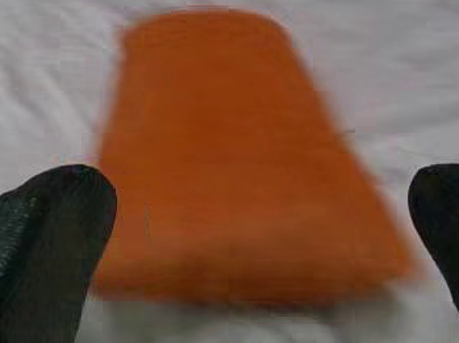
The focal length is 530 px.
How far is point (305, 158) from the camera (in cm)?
37.8
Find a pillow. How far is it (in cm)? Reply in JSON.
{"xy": [247, 205], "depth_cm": 34.0}
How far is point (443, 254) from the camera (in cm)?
9.6
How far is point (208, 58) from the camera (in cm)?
50.6
